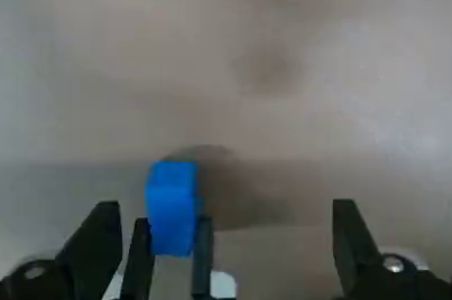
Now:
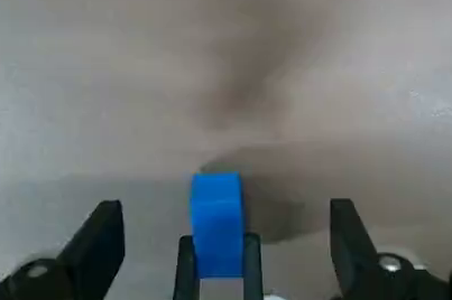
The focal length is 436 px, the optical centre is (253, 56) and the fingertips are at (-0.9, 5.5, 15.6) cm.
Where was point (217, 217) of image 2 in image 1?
[173, 203]
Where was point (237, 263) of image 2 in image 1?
[188, 243]
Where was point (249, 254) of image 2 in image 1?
[202, 236]
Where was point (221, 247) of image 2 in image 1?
[175, 230]
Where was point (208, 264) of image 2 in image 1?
[161, 244]
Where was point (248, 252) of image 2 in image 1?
[201, 234]
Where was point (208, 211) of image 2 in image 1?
[165, 196]
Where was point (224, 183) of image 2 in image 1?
[181, 171]
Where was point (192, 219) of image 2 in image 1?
[148, 203]
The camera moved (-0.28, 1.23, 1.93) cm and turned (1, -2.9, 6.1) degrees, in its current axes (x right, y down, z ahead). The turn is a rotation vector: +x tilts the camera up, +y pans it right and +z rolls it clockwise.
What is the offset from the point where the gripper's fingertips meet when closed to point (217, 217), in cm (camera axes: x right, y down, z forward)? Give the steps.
Same point in image 1: (173, 203)
Lens distortion: small
Without the rotation = (173, 203) rotated by (-1, 2.9, -6.1) degrees = (212, 217)
Disparity in x = 212 - 217 = -5 px, too small to triangulate
Estimated depth ~ 15.1 cm
Right of the camera = (x - centre x) * depth / focal length = (217 - 253) * 15.1 / 436 = -1.2 cm
Down from the camera = (y - centre y) * depth / focal length = (217 - 56) * 15.1 / 436 = 5.6 cm
Offset = (right, down, depth) - fingertips = (-1.2, 5.6, 15.1) - (-0.9, 5.5, 15.6) = (-0.3, 0.1, -0.5) cm
Between the fingers? yes
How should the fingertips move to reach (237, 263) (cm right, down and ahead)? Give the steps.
Same point in image 1: (188, 243)
Lens distortion: small
Without the rotation = (188, 243) rotated by (-1, 2.9, -6.1) degrees = (231, 256)
Disparity in y = 256 - 263 = -7 px, too small to triangulate
Estimated depth ~ 15.5 cm
Right of the camera = (x - centre x) * depth / focal length = (237 - 253) * 15.5 / 436 = -0.6 cm
Down from the camera = (y - centre y) * depth / focal length = (263 - 56) * 15.5 / 436 = 7.4 cm
Offset = (right, down, depth) - fingertips = (-0.6, 7.4, 15.5) - (-0.9, 5.5, 15.6) = (0.3, 1.9, -0.1) cm
Between the fingers? no
